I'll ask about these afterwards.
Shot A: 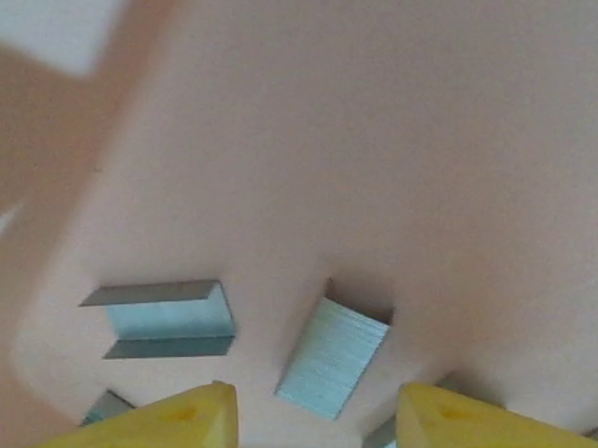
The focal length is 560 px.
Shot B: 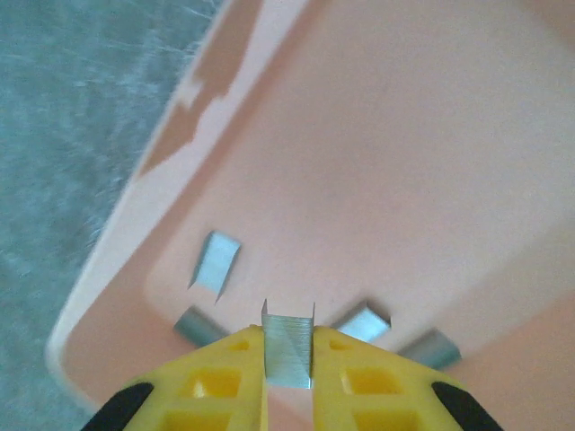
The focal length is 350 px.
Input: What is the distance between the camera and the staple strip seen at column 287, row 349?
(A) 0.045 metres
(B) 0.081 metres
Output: B
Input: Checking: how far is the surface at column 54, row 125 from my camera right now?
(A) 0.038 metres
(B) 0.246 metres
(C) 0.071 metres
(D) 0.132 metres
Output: D
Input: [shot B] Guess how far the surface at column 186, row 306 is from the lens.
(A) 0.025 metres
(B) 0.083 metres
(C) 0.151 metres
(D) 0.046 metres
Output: C
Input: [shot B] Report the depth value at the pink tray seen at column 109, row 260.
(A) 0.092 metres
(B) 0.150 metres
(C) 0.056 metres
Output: B
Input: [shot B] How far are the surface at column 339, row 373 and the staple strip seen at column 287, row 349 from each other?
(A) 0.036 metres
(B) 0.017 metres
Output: B
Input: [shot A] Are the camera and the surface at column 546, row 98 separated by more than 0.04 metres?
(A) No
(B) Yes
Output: B
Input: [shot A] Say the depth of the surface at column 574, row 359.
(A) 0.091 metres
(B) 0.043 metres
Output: A
